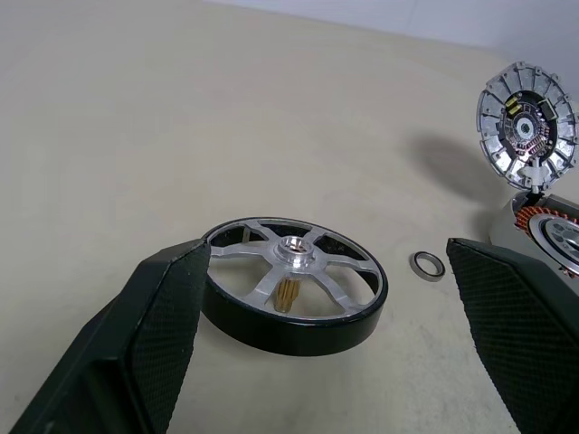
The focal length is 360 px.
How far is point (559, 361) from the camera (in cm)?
6.0
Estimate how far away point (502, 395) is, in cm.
7.6
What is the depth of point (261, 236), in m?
0.162
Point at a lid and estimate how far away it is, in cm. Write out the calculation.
Pixel: (527, 122)
Edges: (496, 76), (559, 177)
Size in the image = √((559 - 496)² + (177 - 76)²) = 119 px
Actual size ≈ 8.3 cm
Depth = focal length · actual size / size in the image = 360 · 8.3 / 119 = 25.1 cm
